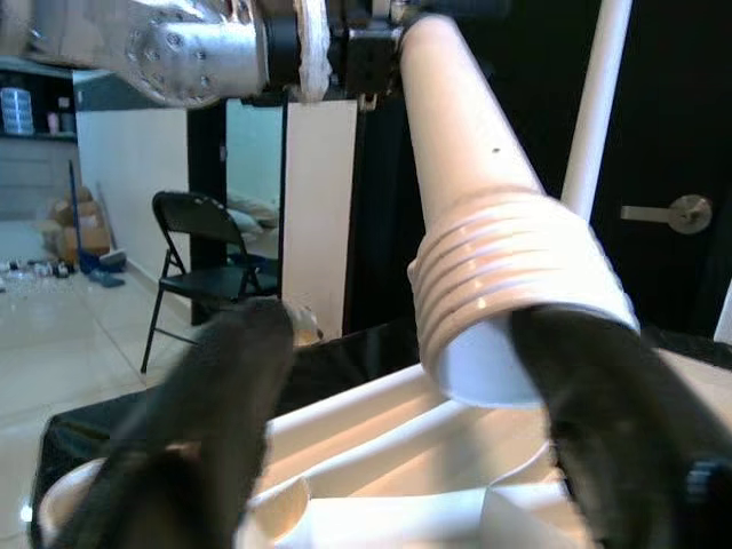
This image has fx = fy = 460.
**Question:** Tell me how far it is between pixel (134,78) and pixel (536,283). In metres, please. Format: JSON
**Answer:** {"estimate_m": 0.223}

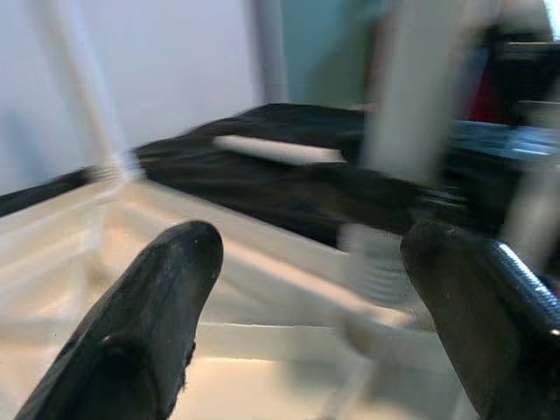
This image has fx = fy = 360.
**Question:** Tell me how far it is between pixel (186,128) and pixel (500,249). In metres, please. Format: JSON
**Answer:** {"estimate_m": 0.849}

